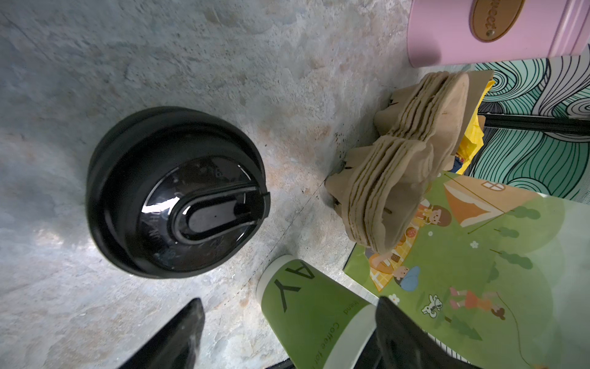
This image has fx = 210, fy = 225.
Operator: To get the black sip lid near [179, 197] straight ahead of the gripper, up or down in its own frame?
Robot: For pointing at the black sip lid near [179, 197], the required vertical shift in the end effector's frame is up.
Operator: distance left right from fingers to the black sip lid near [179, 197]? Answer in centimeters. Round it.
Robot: For the black sip lid near [179, 197]: 5 cm to the left.
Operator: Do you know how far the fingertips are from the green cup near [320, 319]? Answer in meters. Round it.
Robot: The green cup near [320, 319] is 0.09 m away.
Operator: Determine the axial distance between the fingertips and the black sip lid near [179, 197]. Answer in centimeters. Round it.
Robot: The black sip lid near [179, 197]: 2 cm.
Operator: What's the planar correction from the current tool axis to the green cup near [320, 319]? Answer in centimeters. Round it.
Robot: To center the green cup near [320, 319] on the tool axis, the gripper moves 3 cm to the right and 7 cm down.
